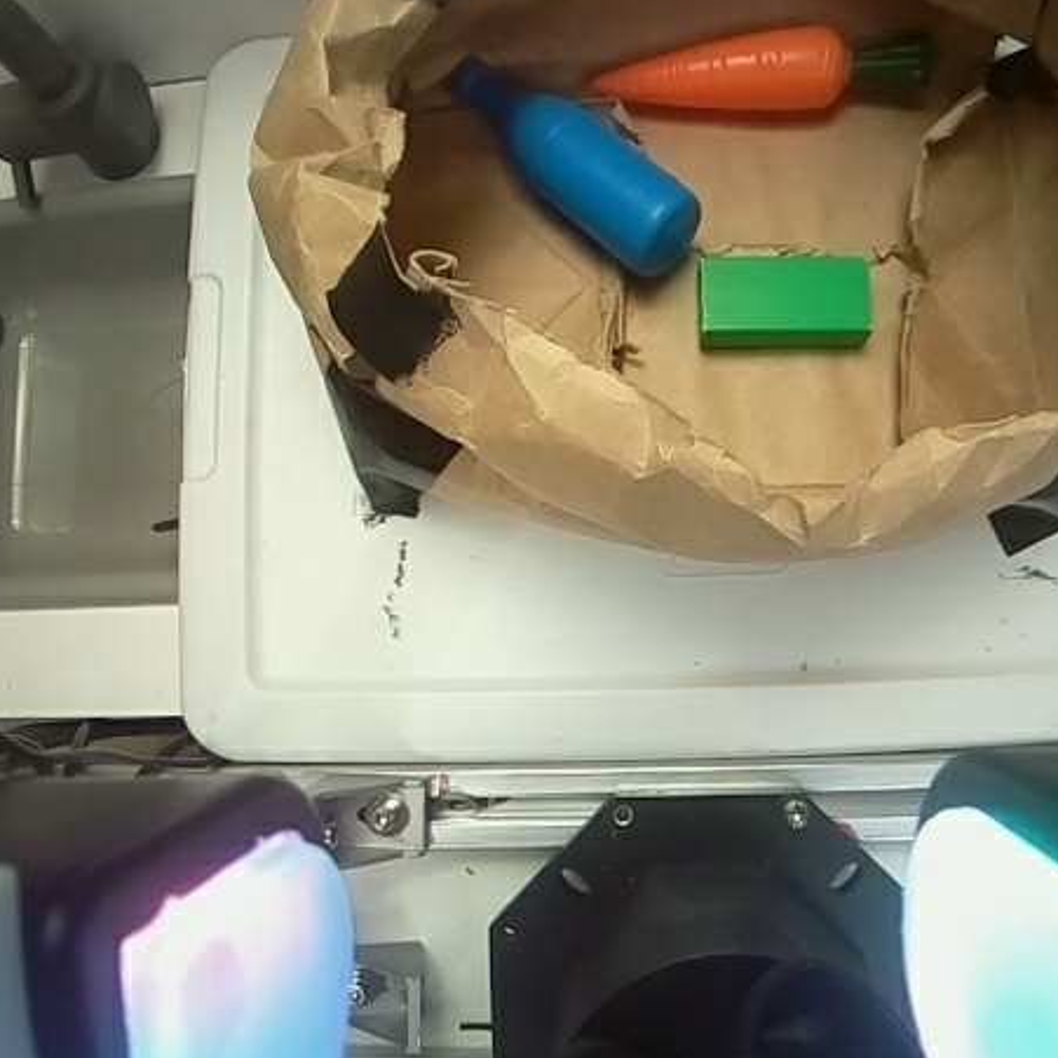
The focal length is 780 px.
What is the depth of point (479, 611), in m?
0.29
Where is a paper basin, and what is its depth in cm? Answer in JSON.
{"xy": [665, 482], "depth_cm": 17.2}
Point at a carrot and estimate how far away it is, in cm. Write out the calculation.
Pixel: (733, 71)
Opposite edges: (622, 68), (927, 68)
Span in the image = 927 − 622 = 305 px
Actual span ≈ 11.6 cm
Depth = focal length × actual span / span in the image = 780 × 11.6 / 305 = 29.7 cm
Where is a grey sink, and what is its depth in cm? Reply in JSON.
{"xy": [31, 423], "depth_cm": 30.9}
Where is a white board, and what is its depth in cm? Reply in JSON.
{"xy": [709, 646], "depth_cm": 28.2}
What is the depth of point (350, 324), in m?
0.18
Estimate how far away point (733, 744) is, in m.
0.28
